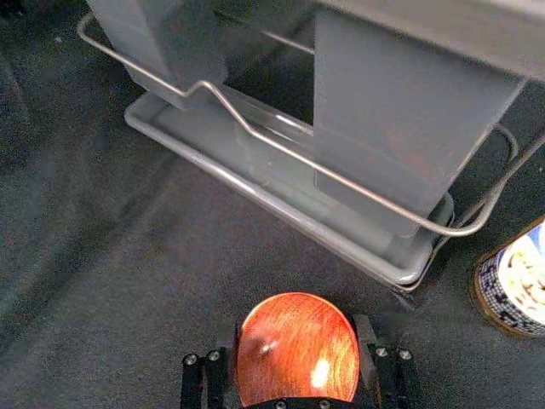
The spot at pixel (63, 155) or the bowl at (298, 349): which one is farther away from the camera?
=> The spot at pixel (63, 155)
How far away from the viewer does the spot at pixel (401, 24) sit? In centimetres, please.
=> 8.0 centimetres
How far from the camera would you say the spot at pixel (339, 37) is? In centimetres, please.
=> 10.3 centimetres
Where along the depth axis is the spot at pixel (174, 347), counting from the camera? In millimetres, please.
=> 202 millimetres
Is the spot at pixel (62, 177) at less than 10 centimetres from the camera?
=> No
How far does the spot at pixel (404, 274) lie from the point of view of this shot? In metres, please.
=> 0.188 metres
